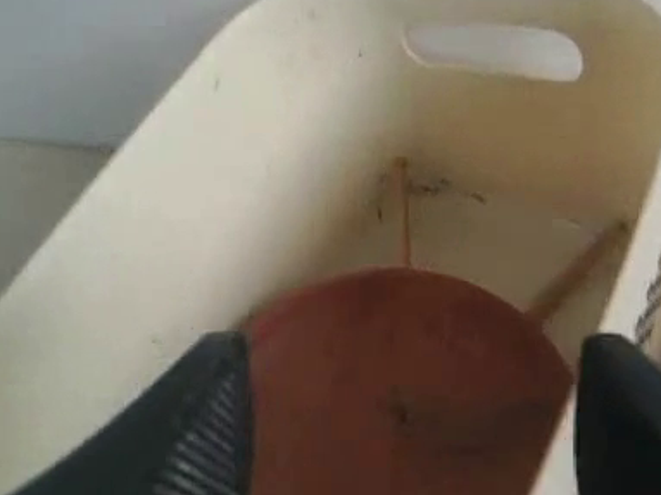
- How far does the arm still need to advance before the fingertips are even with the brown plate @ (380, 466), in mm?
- 146 millimetres
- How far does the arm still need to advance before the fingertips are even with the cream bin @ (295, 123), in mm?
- 235 millimetres
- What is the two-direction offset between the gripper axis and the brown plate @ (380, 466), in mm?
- left 9 millimetres, down 137 millimetres
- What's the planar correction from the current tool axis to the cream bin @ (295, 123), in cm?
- left 4.5 centimetres, down 3.8 centimetres
